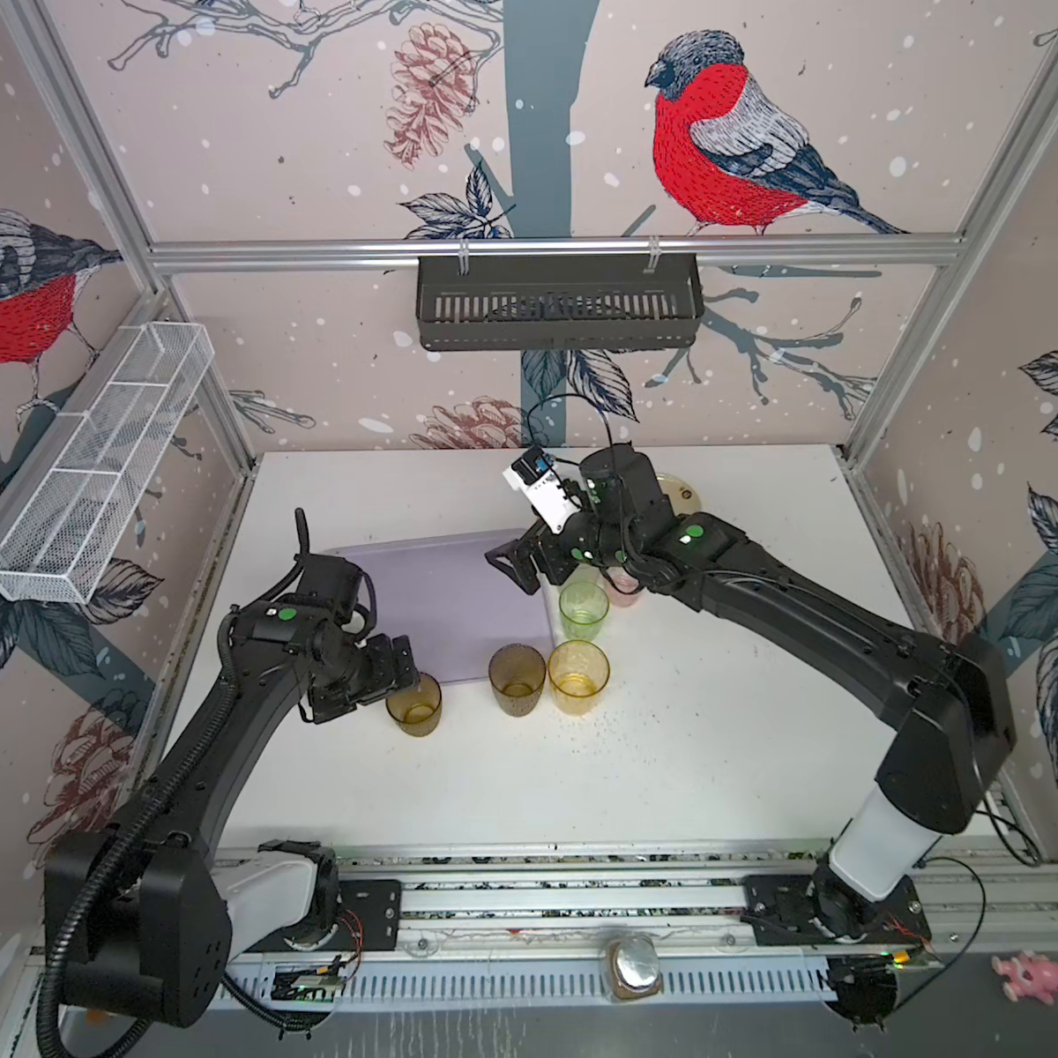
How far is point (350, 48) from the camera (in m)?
0.779
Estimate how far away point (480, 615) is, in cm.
99.0
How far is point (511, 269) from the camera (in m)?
0.949
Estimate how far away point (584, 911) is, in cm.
76.1
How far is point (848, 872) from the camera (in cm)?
62.8
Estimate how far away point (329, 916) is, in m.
0.671
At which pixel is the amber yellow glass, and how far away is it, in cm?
(577, 671), 92.9 cm
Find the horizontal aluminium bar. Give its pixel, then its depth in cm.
(418, 253), 92.6 cm
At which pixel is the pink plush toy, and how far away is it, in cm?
(1029, 975), 68.3 cm
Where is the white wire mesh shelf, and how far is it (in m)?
(97, 459), 0.797 m
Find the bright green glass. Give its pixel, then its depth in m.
(582, 607), 0.989 m
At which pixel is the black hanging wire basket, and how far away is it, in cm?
(556, 306), 105.9 cm
